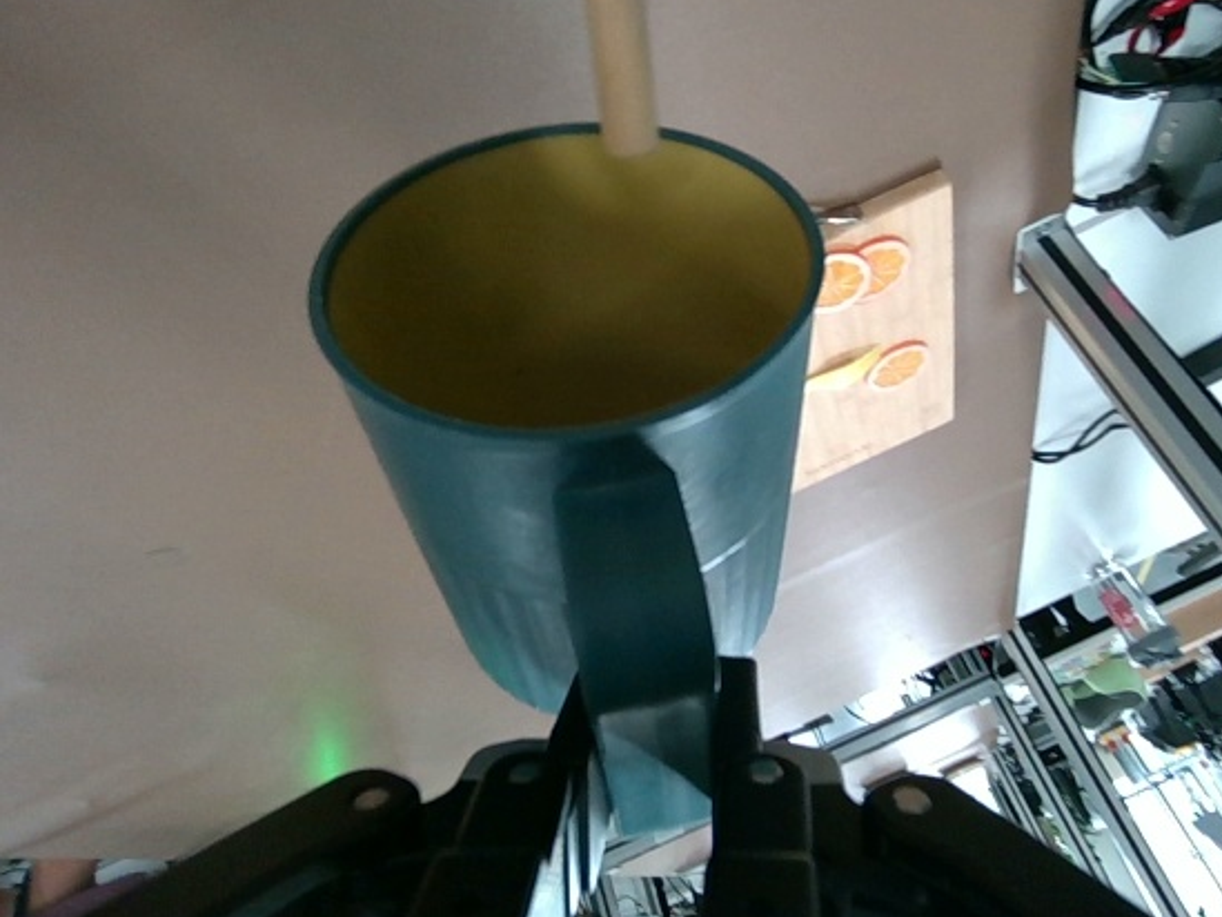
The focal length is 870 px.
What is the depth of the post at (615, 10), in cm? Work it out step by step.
Actual size ≈ 2.5 cm
Endpoints: (588, 14), (643, 8)
Size in pixels = sqrt((643 - 588)^2 + (14 - 8)^2) = 55 px
Depth = focal length * actual size / size in pixels = 870 * 2.5 / 55 = 39.5 cm
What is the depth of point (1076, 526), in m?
1.346
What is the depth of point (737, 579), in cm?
16.9
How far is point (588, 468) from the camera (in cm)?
12.9
